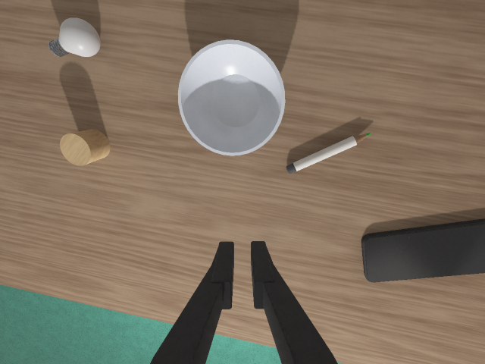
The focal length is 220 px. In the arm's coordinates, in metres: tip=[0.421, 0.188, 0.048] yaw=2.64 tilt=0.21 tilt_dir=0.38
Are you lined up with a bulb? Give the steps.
Bulb: at (76, 39)
Where the gripper would land: (257, 179)
Offset right in the image ~ -0.163 m
Offset up in the image ~ 0.140 m
Image right, in the arm's axes = (cos(yaw), sin(yaw)) = (cos(2.64), sin(2.64)) = (-0.877, 0.481)
Image up, in the arm's axes = (-sin(yaw), cos(yaw)) = (-0.481, -0.877)
Move = offset right * image right + offset up * image up = -0.163 * (-0.877, 0.481) + 0.140 * (-0.481, -0.877) = (0.076, -0.201) m
Goal = tip + move = (0.421, 0.188) + (0.076, -0.201) = (0.497, -0.013) m
Distance to move = sqrt(0.076**2 + (-0.201)**2) = 0.215 m
Lined up (within 0.02 m)? 0.215 >= 0.02, so no
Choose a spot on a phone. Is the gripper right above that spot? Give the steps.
Phone: at (425, 252)
Where the gripper would land: (257, 179)
Offset right in the image ~ 0.195 m
Offset up in the image ~ -0.078 m
Image right, in the arm's axes = (cos(yaw), sin(yaw)) = (cos(2.64), sin(2.64)) = (-0.877, 0.481)
Image up, in the arm's axes = (-sin(yaw), cos(yaw)) = (-0.481, -0.877)
Move = offset right * image right + offset up * image up = 0.195 * (-0.877, 0.481) + (-0.078) * (-0.481, -0.877) = (-0.133, 0.162) m
Goal = tip + move = (0.421, 0.188) + (-0.133, 0.162) = (0.288, 0.350) m
Distance to move = sqrt((-0.133)**2 + 0.162**2) = 0.210 m
Lined up (within 0.02 m)? 0.210 >= 0.02, so no
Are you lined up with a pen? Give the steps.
Pen: at (325, 153)
Where the gripper would land: (257, 179)
Offset right in the image ~ 0.070 m
Offset up in the image ~ 0.035 m
Image right, in the arm's axes = (cos(yaw), sin(yaw)) = (cos(2.64), sin(2.64)) = (-0.877, 0.481)
Image up, in the arm's axes = (-sin(yaw), cos(yaw)) = (-0.481, -0.877)
Move = offset right * image right + offset up * image up = 0.070 * (-0.877, 0.481) + 0.035 * (-0.481, -0.877) = (-0.078, 0.003) m
Goal = tip + move = (0.421, 0.188) + (-0.078, 0.003) = (0.343, 0.191) m
Distance to move = sqrt((-0.078)**2 + 0.003**2) = 0.078 m
Lined up (within 0.02 m)? 0.078 >= 0.02, so no
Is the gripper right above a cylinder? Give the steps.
Cylinder: at (84, 146)
Where the gripper would land: (257, 179)
Offset right in the image ~ -0.182 m
Offset up in the image ~ 0.041 m
Image right, in the arm's axes = (cos(yaw), sin(yaw)) = (cos(2.64), sin(2.64)) = (-0.877, 0.481)
Image up, in the arm's axes = (-sin(yaw), cos(yaw)) = (-0.481, -0.877)
Move = offset right * image right + offset up * image up = -0.182 * (-0.877, 0.481) + 0.041 * (-0.481, -0.877) = (0.140, -0.123) m
Goal = tip + move = (0.421, 0.188) + (0.140, -0.123) = (0.561, 0.065) m
Distance to move = sqrt(0.140**2 + (-0.123)**2) = 0.186 m
Lined up (within 0.02 m)? 0.186 >= 0.02, so no
